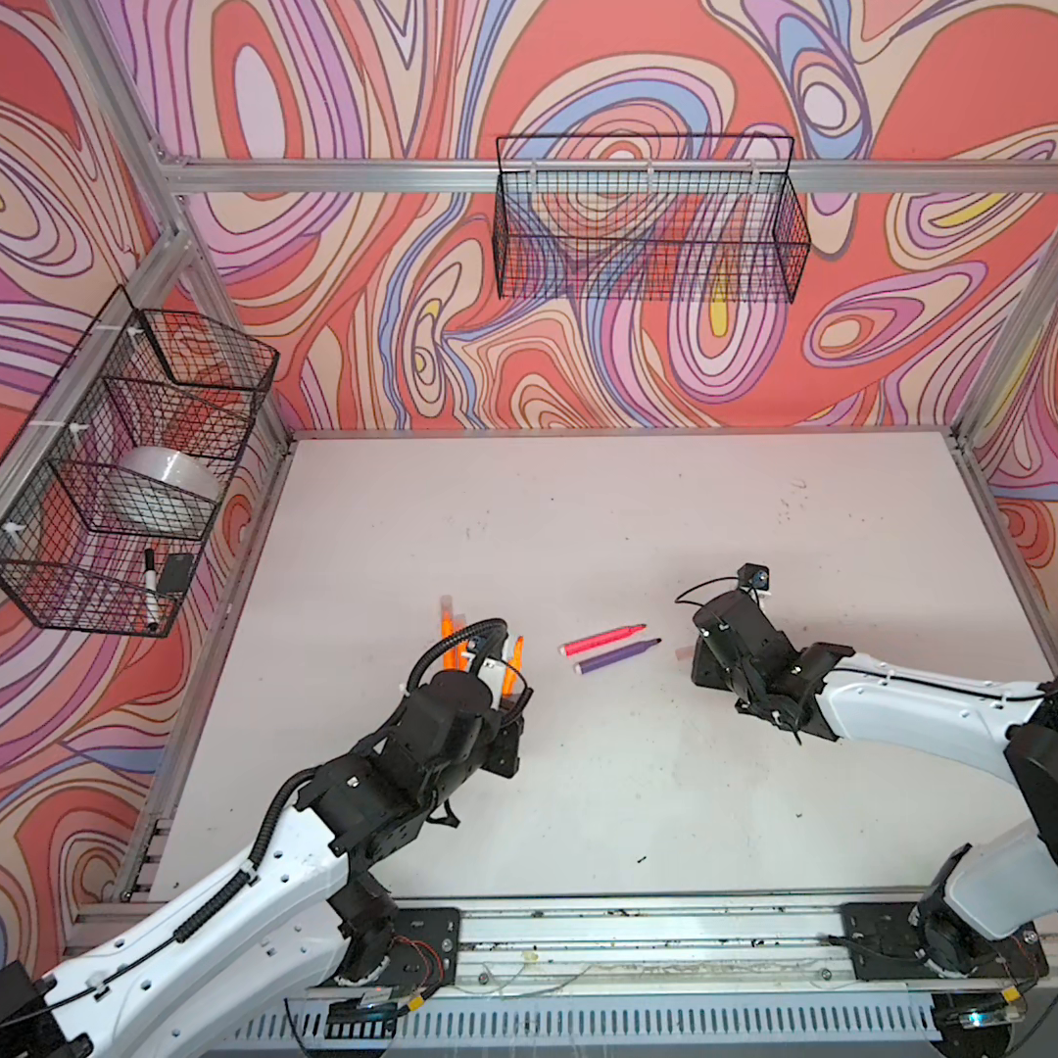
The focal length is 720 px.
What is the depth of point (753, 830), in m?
0.823
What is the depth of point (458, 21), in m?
0.819
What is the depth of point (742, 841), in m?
0.820
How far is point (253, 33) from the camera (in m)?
0.811
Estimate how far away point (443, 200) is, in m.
0.972
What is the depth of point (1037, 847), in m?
0.516
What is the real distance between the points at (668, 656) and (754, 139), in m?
0.685
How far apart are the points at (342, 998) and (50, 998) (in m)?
0.367
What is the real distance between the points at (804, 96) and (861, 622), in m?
0.692
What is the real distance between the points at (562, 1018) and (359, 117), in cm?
103.6
